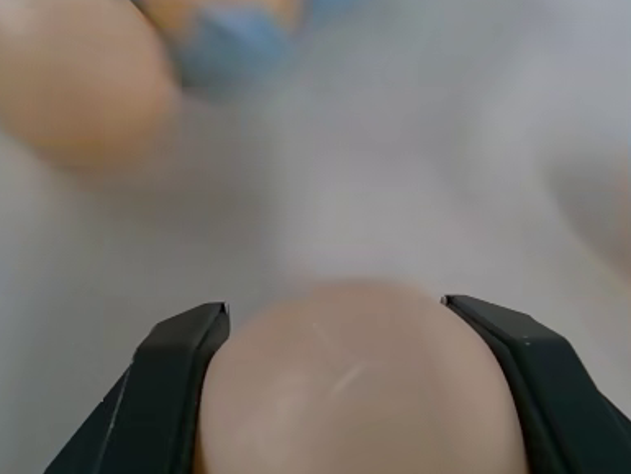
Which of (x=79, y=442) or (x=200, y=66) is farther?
(x=200, y=66)

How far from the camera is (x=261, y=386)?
0.066 m

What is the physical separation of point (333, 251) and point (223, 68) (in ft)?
0.178

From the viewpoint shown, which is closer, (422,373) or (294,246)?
(422,373)

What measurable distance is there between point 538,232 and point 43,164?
12.6 cm

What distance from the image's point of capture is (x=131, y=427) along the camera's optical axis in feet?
0.208

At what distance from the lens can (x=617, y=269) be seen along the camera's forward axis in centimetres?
15.7

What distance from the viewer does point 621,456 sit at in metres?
0.060

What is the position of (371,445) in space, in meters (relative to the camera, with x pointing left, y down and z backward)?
(-0.005, 0.020, -0.060)

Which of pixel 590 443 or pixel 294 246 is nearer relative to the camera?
pixel 590 443

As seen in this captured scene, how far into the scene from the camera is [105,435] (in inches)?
2.50

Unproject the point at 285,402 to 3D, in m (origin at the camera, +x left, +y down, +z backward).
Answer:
(0.003, 0.016, -0.064)

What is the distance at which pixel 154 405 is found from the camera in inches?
2.60

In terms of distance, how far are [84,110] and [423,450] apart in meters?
0.112

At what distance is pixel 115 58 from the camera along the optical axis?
0.142 m

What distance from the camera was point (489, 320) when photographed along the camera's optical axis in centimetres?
8.2
